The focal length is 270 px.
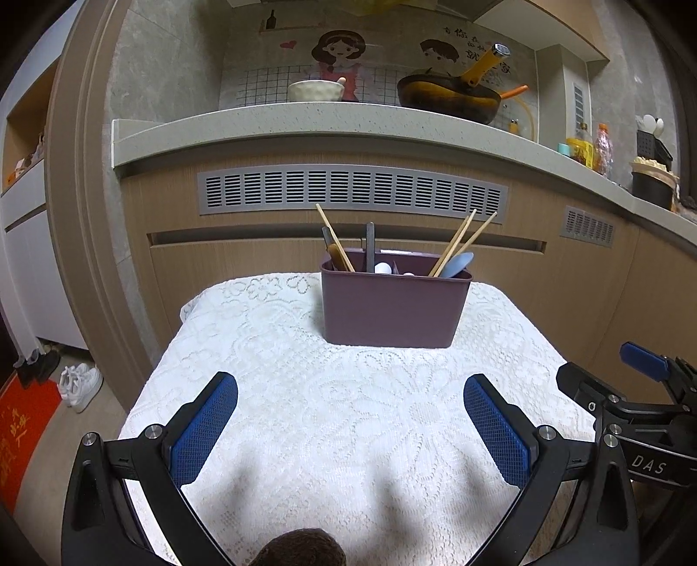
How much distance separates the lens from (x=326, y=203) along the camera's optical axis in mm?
441

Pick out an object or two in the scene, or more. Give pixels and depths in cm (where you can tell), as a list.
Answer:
- single chopstick [326, 223]
- blue spoon [458, 264]: 33.4 cm
- lace-covered bench [348, 392]
- purple caddy [395, 307]: 32.0 cm
- dark handle [370, 246]: 36.2 cm

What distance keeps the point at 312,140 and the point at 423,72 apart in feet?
2.57

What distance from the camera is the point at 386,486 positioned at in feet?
0.60

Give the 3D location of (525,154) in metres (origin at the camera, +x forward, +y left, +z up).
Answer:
(0.383, -0.339, 0.270)

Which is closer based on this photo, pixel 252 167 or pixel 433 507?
pixel 433 507

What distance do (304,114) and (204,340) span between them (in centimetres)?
37.1

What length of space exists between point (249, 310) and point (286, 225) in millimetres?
164

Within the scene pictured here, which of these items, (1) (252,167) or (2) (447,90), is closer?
(1) (252,167)

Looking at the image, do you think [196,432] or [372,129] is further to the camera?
[372,129]

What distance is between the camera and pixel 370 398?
273 millimetres

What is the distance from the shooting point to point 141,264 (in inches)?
17.91

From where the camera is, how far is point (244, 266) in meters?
0.48

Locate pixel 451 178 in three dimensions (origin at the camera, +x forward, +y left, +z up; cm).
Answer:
(43.1, -18.4, 21.1)

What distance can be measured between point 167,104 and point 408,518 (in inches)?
35.59

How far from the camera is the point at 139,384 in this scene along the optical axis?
45.7 centimetres

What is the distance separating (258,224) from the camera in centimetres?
45.1

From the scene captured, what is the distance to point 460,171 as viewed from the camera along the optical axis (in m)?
0.43
